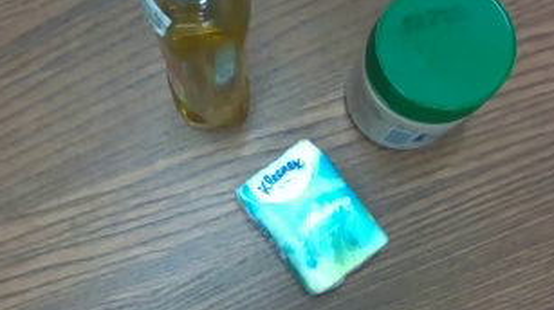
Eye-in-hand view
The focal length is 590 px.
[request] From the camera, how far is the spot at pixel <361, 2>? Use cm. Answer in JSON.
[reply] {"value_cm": 38.2}
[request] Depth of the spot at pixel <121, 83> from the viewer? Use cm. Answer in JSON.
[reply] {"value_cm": 36.2}
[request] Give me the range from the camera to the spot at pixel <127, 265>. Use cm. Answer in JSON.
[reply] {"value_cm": 33.8}
